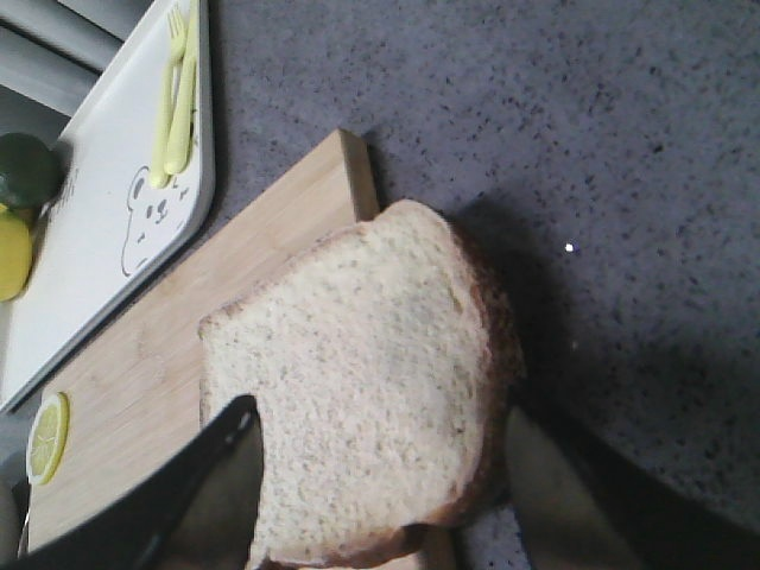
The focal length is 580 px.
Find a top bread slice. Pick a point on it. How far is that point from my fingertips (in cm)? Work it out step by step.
Where the fingertips would meet: at (391, 431), depth ≈ 11.7 cm
Top bread slice: at (375, 355), depth ≈ 17.9 cm
Ahead = object depth - fingertip depth = 17.9 - 11.7 = 6.2 cm
Right of the fingertips ≈ -0.3 cm
Down from the fingertips ≈ -0.6 cm
Total distance = sqrt(ahead^2 + right^2 + down^2) = sqrt(6.2^2 + (-0.3)^2 + (-0.6)^2) = 6.2 cm
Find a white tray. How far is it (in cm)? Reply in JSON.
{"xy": [112, 228], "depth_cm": 45.7}
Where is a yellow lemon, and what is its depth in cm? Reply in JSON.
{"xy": [49, 432], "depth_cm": 38.7}
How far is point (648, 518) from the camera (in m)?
0.068
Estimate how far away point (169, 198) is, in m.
0.396
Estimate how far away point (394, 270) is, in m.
0.183
